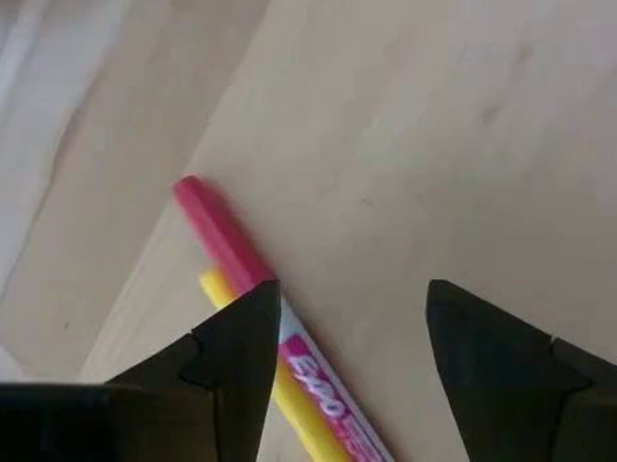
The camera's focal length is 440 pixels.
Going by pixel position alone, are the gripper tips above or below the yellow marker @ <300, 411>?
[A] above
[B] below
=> A
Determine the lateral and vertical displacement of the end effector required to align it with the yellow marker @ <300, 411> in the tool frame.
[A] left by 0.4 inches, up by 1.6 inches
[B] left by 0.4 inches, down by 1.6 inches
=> B
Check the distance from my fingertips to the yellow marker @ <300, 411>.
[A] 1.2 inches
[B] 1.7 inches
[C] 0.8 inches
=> B
